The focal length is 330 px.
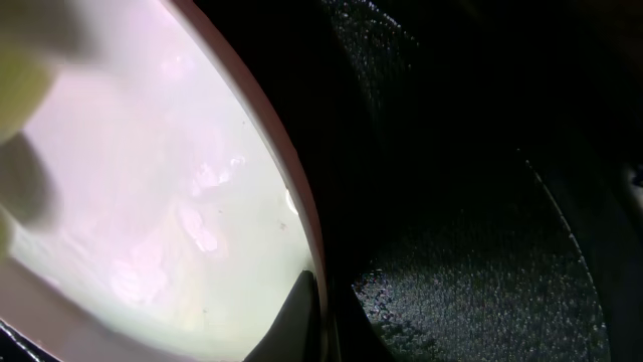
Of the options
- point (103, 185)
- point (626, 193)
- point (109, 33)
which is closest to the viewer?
point (626, 193)

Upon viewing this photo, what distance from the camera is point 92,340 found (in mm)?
163

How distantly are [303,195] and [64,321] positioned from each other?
6.36 inches

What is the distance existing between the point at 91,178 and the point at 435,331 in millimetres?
141

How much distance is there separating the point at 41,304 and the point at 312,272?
0.521 feet

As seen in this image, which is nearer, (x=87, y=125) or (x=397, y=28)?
(x=397, y=28)

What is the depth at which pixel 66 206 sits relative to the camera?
0.14 metres

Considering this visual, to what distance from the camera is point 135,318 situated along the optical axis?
0.16 m

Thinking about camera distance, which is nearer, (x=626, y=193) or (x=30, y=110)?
(x=626, y=193)

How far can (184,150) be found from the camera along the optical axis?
10.6 cm

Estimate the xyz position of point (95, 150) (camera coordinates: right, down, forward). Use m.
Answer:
(-0.085, -0.011, 0.124)

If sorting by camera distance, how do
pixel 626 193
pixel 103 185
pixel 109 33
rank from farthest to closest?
pixel 103 185
pixel 109 33
pixel 626 193

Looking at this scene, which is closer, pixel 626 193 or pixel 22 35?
pixel 626 193

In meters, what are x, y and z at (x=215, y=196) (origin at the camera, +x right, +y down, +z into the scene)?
(-0.034, 0.006, 0.107)

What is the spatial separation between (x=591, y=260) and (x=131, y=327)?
18.6 centimetres

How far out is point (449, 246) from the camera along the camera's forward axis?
8.7cm

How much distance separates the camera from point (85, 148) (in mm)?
125

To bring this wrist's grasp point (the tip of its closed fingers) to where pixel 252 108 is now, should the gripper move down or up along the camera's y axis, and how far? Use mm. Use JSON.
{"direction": "up", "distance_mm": 53}

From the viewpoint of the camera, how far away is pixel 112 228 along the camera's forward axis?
0.14m

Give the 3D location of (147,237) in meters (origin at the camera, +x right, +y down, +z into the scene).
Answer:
(-0.070, 0.024, 0.133)

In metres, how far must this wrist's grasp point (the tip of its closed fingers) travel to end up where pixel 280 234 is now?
0.02

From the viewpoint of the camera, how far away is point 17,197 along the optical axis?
0.484 feet

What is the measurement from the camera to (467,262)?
88 millimetres

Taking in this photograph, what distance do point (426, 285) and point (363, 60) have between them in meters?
0.07

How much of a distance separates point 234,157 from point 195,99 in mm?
20

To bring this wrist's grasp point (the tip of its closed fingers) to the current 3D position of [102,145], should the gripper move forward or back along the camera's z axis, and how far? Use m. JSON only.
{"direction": "forward", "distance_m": 0.027}

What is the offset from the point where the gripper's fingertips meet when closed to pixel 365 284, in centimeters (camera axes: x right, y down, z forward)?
(1.5, -0.2, 0.8)
